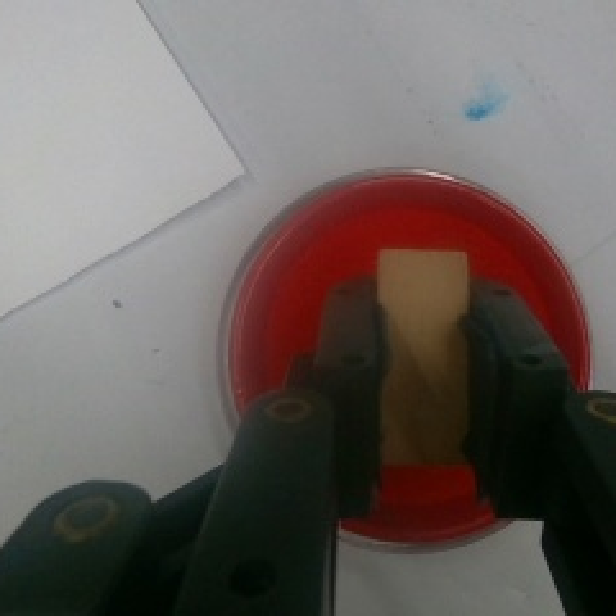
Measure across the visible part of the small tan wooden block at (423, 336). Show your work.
Physical size ≈ 3.5 cm
Edge pixels: (423, 252), (423, 463)
Size in pixels = 463 - 252 = 211 px
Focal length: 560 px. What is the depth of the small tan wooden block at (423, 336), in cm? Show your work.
Depth = focal length × physical size / size in pixels = 560 × 3.5 / 211 = 9.3 cm
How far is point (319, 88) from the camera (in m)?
0.137
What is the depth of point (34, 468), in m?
0.115
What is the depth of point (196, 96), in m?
0.131
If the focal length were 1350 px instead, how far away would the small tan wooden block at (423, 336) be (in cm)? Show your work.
Depth = focal length × physical size / size in pixels = 1350 × 3.5 / 211 = 22.4 cm
